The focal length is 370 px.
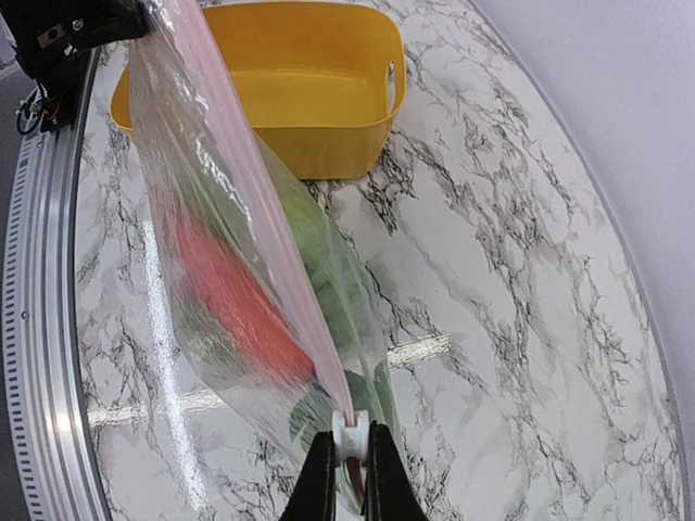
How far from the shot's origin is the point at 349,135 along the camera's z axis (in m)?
0.327

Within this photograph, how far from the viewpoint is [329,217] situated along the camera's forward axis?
0.413 meters

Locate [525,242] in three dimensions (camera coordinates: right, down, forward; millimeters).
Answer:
(224, -18, 411)

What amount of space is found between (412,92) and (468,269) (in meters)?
0.261

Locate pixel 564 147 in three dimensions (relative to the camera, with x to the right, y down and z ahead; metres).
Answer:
(0.332, -0.162, 0.466)

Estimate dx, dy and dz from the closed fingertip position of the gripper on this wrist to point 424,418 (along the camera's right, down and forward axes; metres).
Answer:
(0.084, 0.108, 0.250)

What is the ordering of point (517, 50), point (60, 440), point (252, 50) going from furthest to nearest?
point (517, 50), point (252, 50), point (60, 440)

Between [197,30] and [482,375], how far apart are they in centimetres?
37.9

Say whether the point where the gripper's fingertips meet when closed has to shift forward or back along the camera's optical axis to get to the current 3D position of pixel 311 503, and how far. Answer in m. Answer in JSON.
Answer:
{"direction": "back", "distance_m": 0.031}

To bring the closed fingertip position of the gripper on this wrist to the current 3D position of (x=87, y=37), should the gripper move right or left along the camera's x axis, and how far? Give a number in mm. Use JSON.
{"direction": "left", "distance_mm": 125}

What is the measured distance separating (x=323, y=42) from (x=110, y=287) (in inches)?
15.85

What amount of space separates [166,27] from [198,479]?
377 millimetres

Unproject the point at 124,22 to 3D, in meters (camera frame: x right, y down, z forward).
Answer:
(-0.086, -0.095, 0.113)

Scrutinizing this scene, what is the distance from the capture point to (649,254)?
38.8 centimetres

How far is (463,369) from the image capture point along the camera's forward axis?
14.18 inches

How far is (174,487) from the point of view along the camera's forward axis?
1.011 feet

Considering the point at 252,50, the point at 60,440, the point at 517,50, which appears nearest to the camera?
the point at 60,440

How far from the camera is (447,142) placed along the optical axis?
0.455 m

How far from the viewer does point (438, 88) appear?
0.489m

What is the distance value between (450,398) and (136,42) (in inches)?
15.02

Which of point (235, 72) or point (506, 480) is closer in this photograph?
point (506, 480)

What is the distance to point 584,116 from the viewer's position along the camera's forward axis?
451mm

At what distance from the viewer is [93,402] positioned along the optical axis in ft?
1.087

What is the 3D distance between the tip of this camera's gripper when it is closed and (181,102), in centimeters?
12.0

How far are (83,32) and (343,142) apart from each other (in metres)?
0.246

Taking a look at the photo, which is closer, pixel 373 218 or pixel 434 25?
pixel 373 218

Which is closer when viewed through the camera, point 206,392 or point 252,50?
point 206,392
